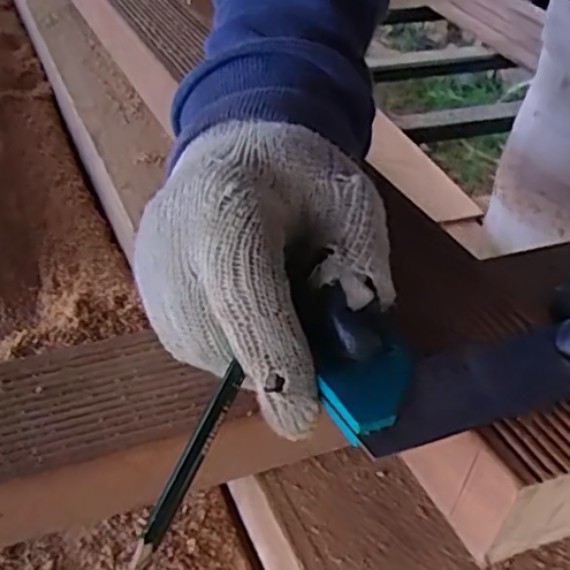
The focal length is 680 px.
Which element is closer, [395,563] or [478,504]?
[478,504]

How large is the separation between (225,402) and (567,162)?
36.6 cm

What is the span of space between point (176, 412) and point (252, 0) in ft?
0.665

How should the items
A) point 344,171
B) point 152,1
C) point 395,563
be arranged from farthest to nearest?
point 152,1, point 395,563, point 344,171

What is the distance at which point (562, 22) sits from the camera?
0.501 meters

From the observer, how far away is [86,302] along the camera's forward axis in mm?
442

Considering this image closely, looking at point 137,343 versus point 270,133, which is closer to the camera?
point 270,133

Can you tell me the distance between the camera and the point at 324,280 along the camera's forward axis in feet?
0.813

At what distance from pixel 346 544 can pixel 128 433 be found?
0.109m

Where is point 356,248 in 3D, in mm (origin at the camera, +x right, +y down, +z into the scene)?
(25, -13, 251)

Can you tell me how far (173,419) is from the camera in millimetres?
286

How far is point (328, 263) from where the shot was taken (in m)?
0.248

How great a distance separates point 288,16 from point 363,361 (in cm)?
17.1

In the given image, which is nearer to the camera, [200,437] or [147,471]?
[200,437]

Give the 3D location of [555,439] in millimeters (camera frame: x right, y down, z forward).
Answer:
(91, 53, 235)

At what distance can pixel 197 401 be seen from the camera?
0.969 feet

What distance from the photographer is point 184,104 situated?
0.332m

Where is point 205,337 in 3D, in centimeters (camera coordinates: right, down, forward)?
(-2.9, 2.0, 24.6)

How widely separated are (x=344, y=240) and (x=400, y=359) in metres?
0.048

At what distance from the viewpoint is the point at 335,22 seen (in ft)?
1.129

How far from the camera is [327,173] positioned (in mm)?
264

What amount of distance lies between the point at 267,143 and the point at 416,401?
11.0cm

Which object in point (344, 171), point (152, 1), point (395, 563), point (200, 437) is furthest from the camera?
point (152, 1)
